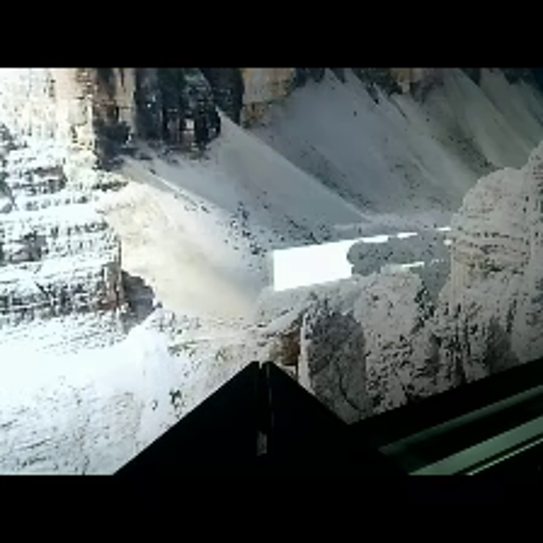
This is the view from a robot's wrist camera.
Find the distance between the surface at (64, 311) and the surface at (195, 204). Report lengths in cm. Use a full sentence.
The distance separating the surface at (64, 311) and the surface at (195, 204) is roughly 14 cm.
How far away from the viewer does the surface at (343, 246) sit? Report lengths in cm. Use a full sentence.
The estimated depth of the surface at (343, 246) from the camera is 57 cm.
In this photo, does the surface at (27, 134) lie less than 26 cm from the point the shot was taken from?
no
